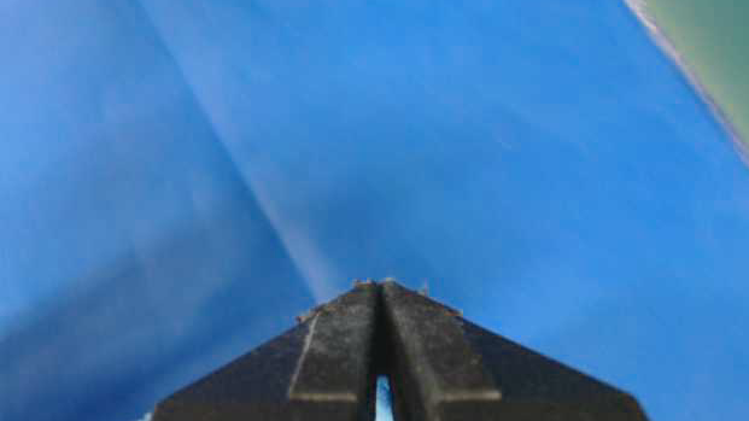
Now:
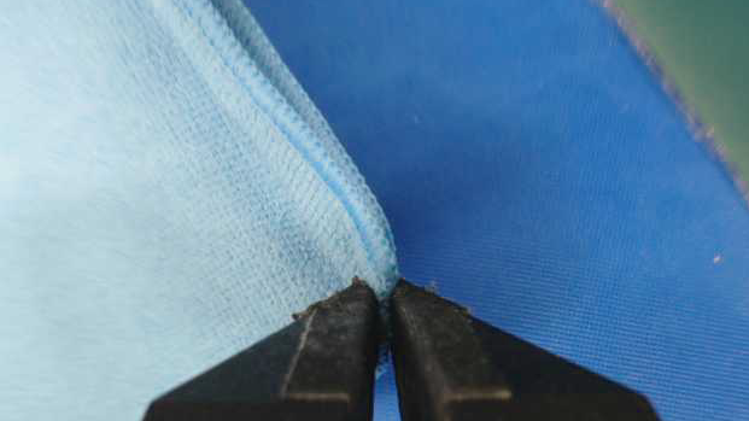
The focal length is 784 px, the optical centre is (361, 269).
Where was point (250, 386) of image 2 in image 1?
on the gripper
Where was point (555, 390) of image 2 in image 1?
on the gripper
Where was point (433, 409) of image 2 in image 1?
on the gripper
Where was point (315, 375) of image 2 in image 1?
on the gripper
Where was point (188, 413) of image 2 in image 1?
on the gripper
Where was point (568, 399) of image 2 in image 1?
on the gripper
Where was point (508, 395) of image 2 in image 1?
on the gripper
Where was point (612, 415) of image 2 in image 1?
on the gripper
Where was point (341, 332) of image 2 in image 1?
on the gripper
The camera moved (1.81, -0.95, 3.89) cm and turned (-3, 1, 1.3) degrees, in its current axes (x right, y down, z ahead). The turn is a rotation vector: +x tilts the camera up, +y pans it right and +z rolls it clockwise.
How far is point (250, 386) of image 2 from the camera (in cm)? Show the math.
Same point in image 1: it moves with the camera, so can't triangulate
Depth ~ 9.2 cm
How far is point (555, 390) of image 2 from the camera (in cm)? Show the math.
Same point in image 1: it moves with the camera, so can't triangulate
Depth ~ 9.0 cm
